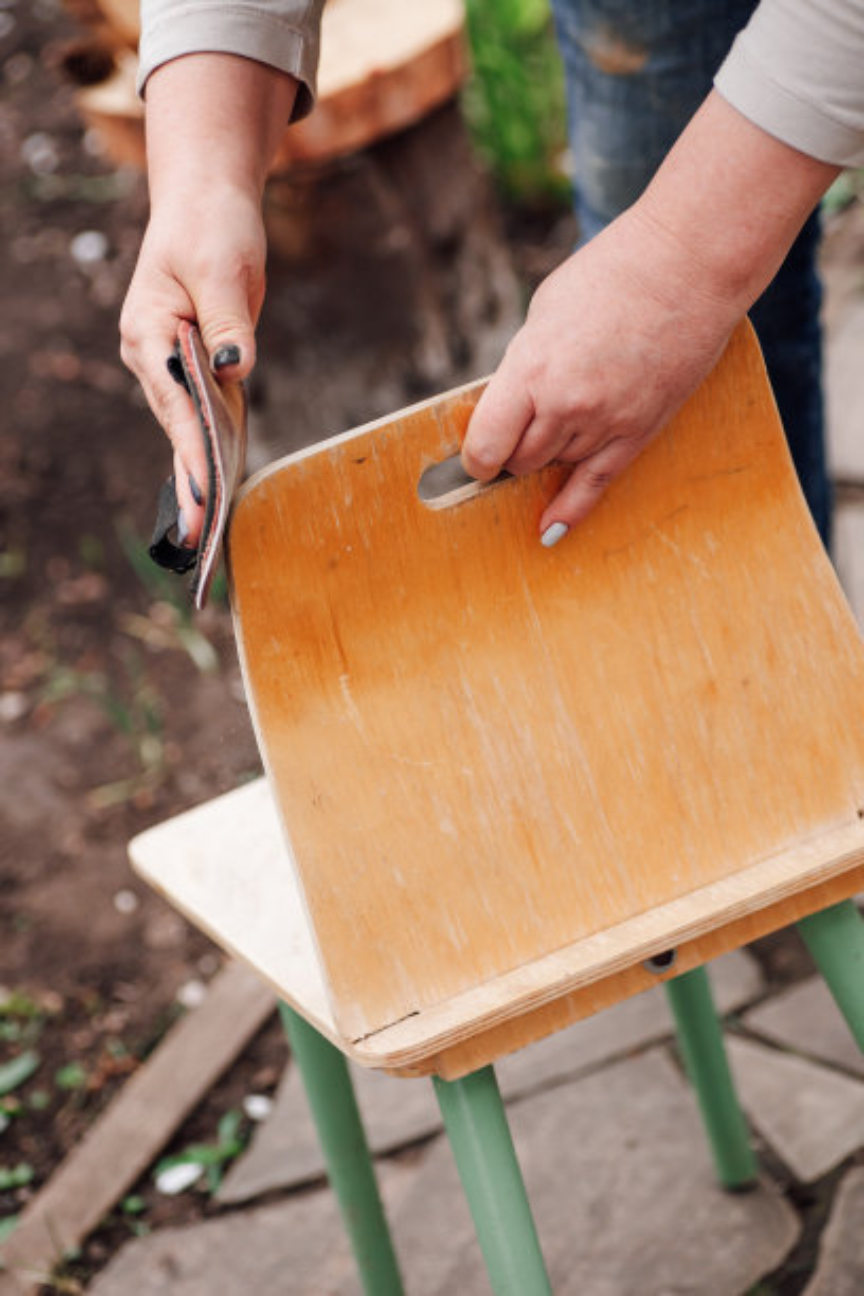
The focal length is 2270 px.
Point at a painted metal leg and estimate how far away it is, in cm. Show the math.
Position in the image: (712, 1078)
Edges: (685, 973), (740, 1189)
Span in the image = √((740 − 685)² + (1189 − 973)²) = 223 px
Physical span ≈ 12.5 cm
Depth = focal length × physical span / span in the image = 2270 × 12.5 / 223 = 127.2 cm
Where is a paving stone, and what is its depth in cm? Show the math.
Position in the image: (418, 1100)
Edges: (219, 1193), (761, 977)
Span in the image = √((761 − 219)² + (1193 − 977)²) = 583 px
Physical span ≈ 38.6 cm
Depth = focal length × physical span / span in the image = 2270 × 38.6 / 583 = 150.3 cm
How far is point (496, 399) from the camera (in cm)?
93.3
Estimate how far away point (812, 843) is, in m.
0.994
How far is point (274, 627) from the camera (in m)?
0.932
